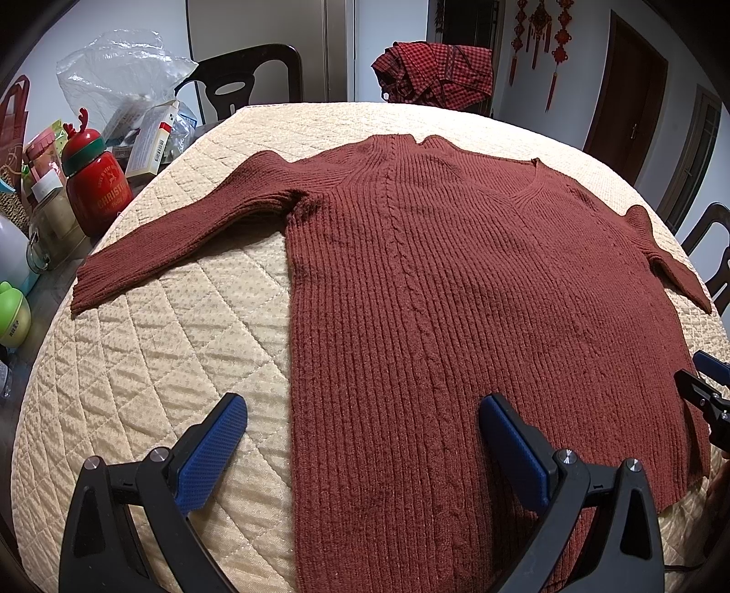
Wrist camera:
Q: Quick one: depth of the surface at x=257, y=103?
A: 59.3 cm
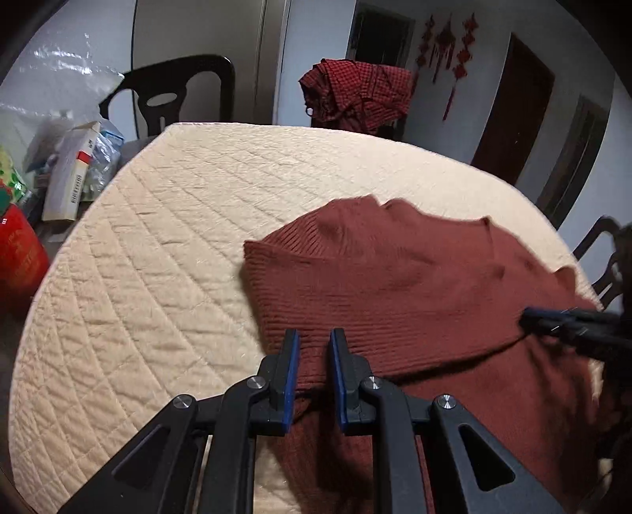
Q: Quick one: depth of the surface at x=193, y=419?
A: 6.0 cm
